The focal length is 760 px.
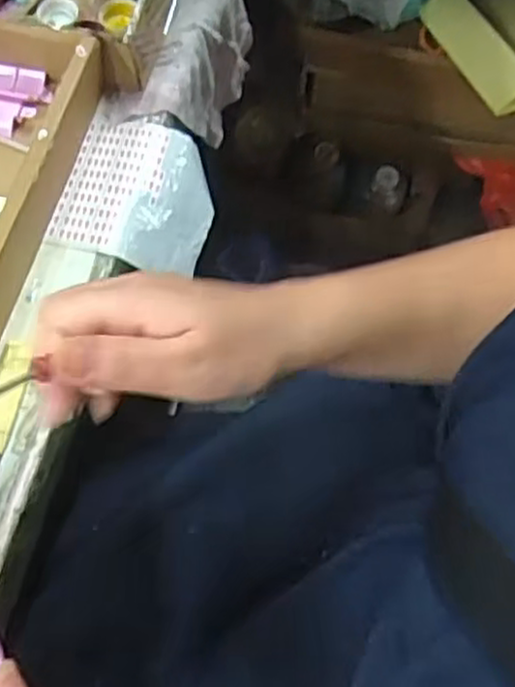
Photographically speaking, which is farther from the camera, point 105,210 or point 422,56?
point 422,56

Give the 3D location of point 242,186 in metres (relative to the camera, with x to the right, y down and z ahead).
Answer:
(-0.020, -0.212, 1.009)

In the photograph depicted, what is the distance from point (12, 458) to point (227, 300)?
18.5 centimetres

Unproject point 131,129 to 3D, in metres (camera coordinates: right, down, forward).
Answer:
(-0.090, -0.154, 0.524)

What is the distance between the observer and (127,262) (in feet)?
1.613

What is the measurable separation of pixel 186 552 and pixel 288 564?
0.067m

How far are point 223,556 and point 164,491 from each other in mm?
55

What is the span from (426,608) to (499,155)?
0.729 metres

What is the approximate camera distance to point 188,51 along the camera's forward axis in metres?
0.555

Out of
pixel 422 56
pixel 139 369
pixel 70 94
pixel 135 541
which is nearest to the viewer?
pixel 139 369

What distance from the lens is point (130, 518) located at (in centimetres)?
52.1

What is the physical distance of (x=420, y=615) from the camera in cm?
32.7

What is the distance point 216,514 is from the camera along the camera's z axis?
515mm

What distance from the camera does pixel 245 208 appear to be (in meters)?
1.038

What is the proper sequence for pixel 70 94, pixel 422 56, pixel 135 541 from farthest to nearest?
1. pixel 422 56
2. pixel 135 541
3. pixel 70 94

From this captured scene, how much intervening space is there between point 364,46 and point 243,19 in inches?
10.23

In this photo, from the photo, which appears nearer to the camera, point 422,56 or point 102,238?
point 102,238

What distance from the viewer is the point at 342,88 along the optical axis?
35.48 inches

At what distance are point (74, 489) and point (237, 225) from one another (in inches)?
23.45

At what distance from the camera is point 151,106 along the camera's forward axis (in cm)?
53.3

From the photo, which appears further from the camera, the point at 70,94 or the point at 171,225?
the point at 171,225

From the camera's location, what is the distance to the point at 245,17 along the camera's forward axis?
67.7 cm

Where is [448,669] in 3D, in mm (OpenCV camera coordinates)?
(64, 111, 297)
